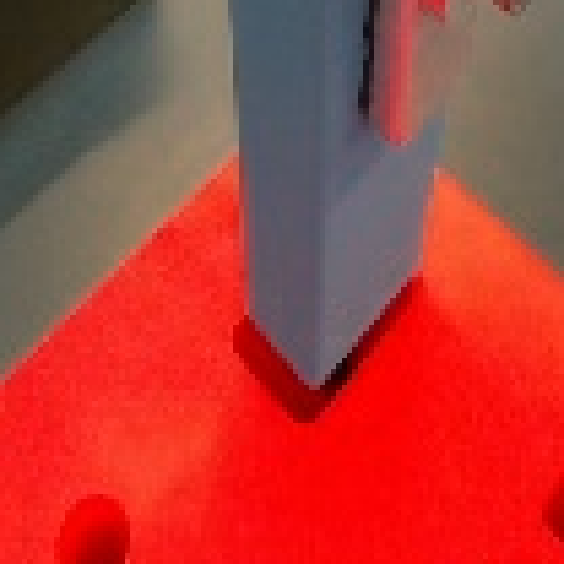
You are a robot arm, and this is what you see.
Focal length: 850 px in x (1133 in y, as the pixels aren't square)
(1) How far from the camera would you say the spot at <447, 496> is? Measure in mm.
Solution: Close to 183 mm.
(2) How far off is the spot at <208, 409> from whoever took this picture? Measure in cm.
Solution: The depth is 19.3 cm.
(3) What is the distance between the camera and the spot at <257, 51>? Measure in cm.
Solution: Depth: 13.9 cm.
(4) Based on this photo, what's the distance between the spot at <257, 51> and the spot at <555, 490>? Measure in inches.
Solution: Around 4.1 in, point to point.
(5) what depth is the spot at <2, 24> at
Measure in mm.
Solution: I'd say 282 mm.
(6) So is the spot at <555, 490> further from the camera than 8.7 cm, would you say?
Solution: yes
